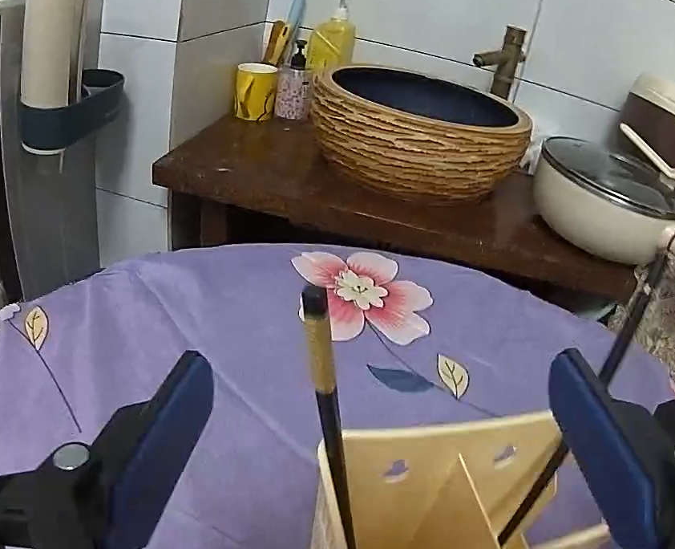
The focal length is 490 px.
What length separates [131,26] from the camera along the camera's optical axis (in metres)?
0.68

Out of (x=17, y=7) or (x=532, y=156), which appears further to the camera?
(x=532, y=156)

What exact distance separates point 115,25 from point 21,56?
0.21 m

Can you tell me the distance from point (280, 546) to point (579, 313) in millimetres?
660

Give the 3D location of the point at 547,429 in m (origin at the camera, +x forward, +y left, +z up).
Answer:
(0.226, -0.104, -0.081)

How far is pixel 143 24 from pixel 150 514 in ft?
2.56

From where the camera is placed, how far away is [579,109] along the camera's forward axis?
3.168ft

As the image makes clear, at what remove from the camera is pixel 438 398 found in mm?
426

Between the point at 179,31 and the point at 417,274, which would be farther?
the point at 179,31

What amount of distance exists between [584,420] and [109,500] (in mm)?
95

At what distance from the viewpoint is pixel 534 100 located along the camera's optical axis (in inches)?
38.57

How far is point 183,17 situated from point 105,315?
1.629 feet

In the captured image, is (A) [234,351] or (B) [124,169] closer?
(A) [234,351]

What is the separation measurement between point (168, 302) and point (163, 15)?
0.48 meters

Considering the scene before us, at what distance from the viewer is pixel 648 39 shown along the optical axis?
0.84 m

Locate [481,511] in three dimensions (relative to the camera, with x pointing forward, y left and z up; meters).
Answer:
(0.199, -0.062, -0.109)

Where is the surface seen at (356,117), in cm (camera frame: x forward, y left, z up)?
(68.2, -2.5, 22.4)

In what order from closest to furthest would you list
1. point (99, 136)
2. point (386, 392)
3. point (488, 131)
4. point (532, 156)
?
point (386, 392), point (488, 131), point (99, 136), point (532, 156)

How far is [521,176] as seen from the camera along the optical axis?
0.93m

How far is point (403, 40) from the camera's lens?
0.97 metres

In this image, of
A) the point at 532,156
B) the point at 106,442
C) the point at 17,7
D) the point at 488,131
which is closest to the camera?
the point at 106,442

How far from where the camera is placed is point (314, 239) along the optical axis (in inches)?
30.05

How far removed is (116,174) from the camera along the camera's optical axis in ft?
2.72
